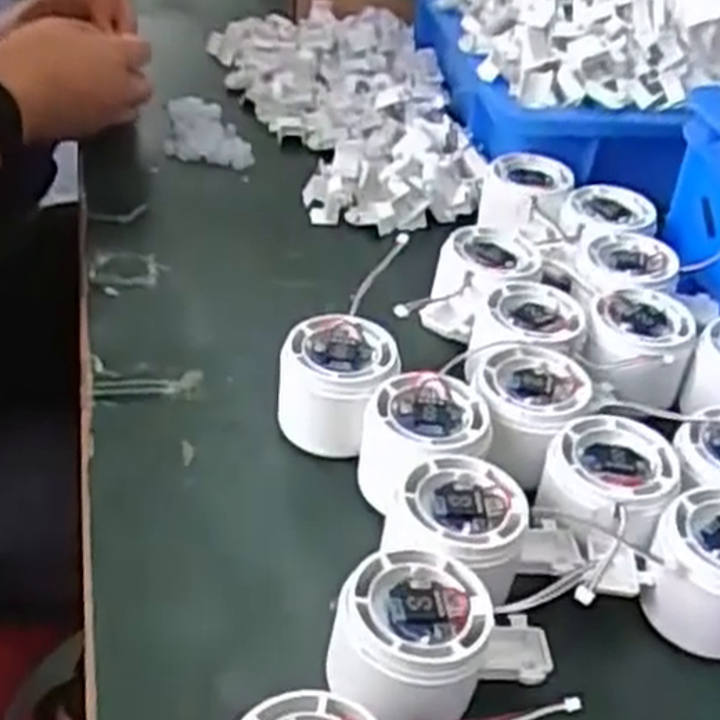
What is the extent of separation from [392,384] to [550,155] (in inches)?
11.15

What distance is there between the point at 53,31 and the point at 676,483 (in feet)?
1.61

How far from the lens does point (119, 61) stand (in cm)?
70.1

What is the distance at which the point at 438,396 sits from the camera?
0.48 meters

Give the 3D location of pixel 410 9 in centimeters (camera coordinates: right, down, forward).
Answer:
(4.6, -32.0, 94.4)

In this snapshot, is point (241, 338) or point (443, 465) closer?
point (443, 465)

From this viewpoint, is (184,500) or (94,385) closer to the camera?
(184,500)

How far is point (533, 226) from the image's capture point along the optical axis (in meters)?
0.65

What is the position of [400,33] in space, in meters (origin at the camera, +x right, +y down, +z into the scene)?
(0.035, -0.285, 0.905)

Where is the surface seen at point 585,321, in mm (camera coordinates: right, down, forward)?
(120, -20, 550)

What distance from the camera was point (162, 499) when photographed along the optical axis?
478 mm

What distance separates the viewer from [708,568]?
1.373ft

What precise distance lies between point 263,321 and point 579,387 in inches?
7.42

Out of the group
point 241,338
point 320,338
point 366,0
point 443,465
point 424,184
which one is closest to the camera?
point 443,465

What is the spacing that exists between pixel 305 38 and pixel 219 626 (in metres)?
0.59

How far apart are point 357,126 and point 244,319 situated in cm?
22.4

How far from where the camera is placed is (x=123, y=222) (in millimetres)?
675

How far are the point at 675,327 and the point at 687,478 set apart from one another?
0.380ft

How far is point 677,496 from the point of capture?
0.45 metres

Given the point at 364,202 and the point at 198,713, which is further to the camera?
the point at 364,202

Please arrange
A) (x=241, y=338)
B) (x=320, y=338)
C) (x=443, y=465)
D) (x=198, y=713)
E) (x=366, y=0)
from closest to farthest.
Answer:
(x=198, y=713)
(x=443, y=465)
(x=320, y=338)
(x=241, y=338)
(x=366, y=0)

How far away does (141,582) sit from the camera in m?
0.43

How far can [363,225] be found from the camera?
0.69 meters
